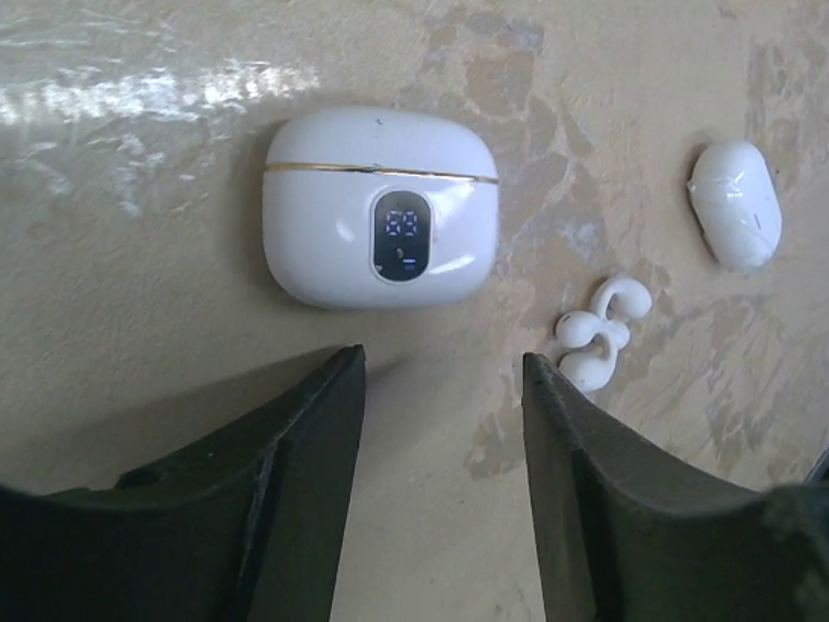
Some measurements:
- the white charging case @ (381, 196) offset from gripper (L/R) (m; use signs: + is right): -0.011
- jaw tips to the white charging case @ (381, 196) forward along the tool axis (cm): 1.3
